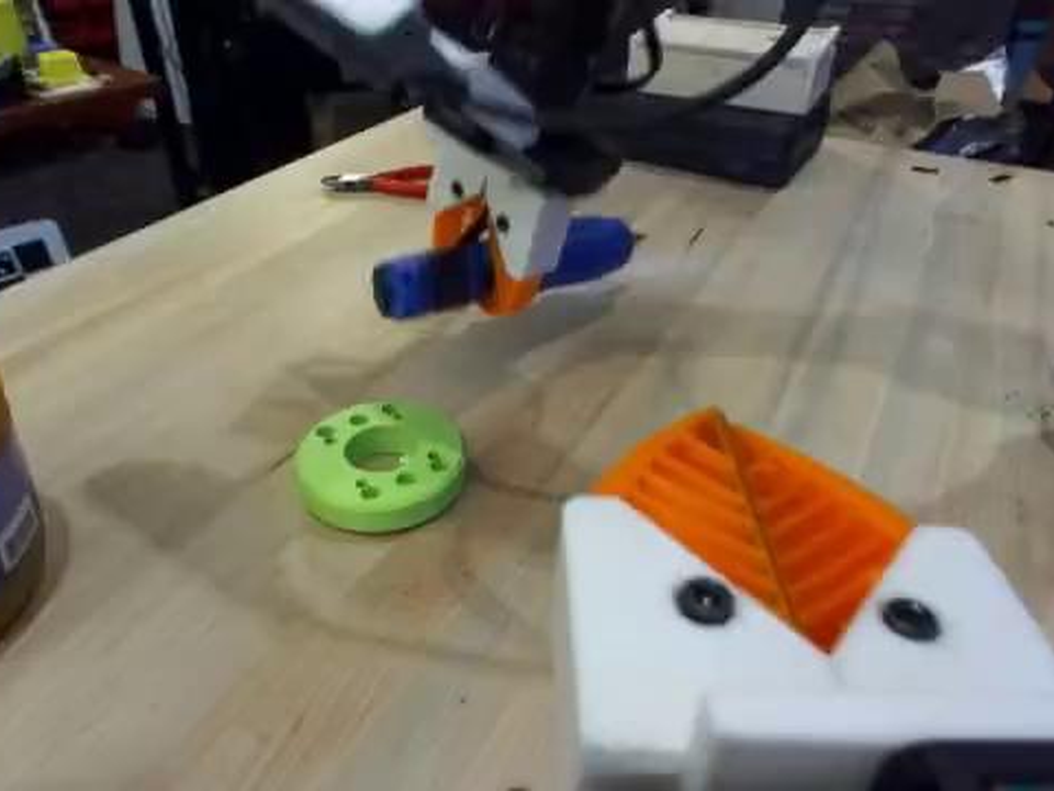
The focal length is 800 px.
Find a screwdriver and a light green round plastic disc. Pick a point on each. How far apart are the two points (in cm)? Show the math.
Screwdriver: pixel (427, 284), depth ≈ 46.2 cm
Light green round plastic disc: pixel (378, 460), depth ≈ 43.6 cm
Offset across the image ≈ 10.2 cm
Depth offset = 46.2 - 43.6 = 2.6 cm
Distance = sqrt(offset across the image^2 + depth offset^2) = sqrt(10.2^2 + 2.6^2) = 10.5 cm
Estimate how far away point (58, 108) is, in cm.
135.9
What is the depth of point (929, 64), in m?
1.545
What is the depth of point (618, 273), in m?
0.630
